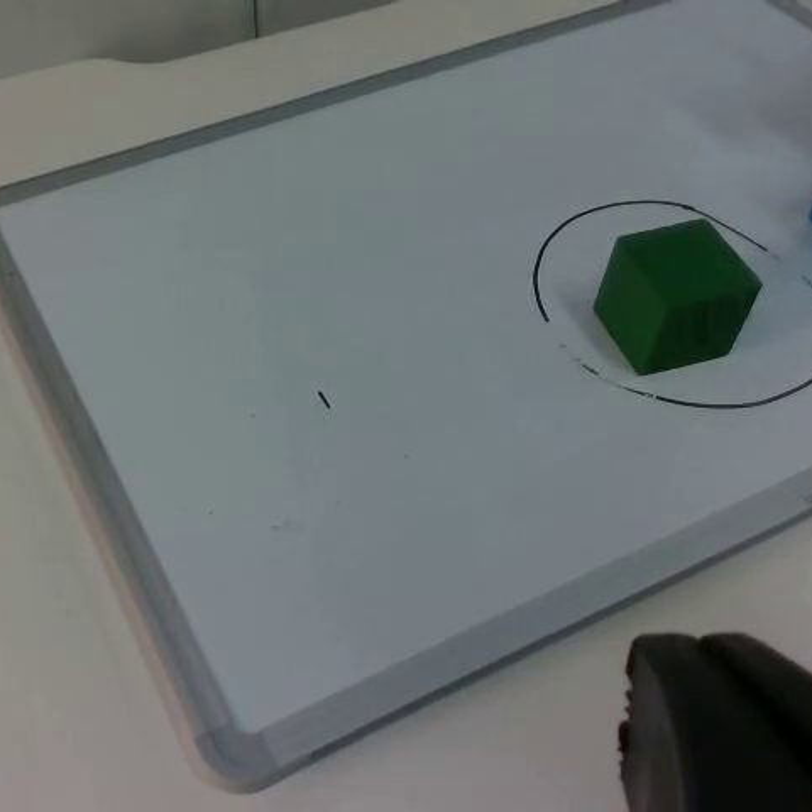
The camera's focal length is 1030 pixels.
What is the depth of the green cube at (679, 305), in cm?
50.7
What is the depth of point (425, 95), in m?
0.677
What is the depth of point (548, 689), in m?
0.410
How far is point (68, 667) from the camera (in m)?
0.420
